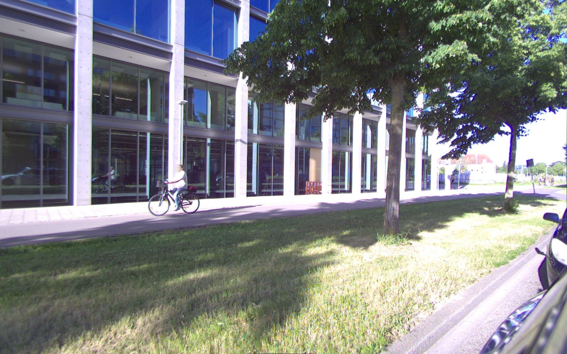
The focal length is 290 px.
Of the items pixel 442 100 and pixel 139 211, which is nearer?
pixel 139 211

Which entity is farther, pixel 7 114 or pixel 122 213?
pixel 7 114

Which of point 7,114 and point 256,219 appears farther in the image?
point 7,114

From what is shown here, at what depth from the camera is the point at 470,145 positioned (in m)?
14.0

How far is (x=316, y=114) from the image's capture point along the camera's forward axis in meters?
8.34

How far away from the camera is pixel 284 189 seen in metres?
19.0

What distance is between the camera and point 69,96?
14.1 m

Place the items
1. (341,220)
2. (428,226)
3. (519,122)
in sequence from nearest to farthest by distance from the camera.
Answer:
(428,226), (341,220), (519,122)

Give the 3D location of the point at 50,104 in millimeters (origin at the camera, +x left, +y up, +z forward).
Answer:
(9894, 2879, 12665)

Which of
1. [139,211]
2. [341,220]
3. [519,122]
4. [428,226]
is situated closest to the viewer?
[428,226]

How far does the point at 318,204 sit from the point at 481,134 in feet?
30.0

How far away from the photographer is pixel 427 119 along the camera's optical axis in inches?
553

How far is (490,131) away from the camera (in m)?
13.3

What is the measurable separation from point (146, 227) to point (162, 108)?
30.7ft

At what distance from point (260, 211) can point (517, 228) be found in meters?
7.89

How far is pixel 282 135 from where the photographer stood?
68.5ft

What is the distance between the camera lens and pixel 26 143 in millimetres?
12002

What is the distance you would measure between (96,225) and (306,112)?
660 cm

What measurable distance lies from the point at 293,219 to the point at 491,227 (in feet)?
18.2

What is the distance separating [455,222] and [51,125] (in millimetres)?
15886

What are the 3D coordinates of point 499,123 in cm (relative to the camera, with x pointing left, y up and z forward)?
(-1000, 220, 1331)

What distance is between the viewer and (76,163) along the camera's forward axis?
11.4 m

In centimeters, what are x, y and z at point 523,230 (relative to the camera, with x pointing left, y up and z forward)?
(-629, -141, 757)
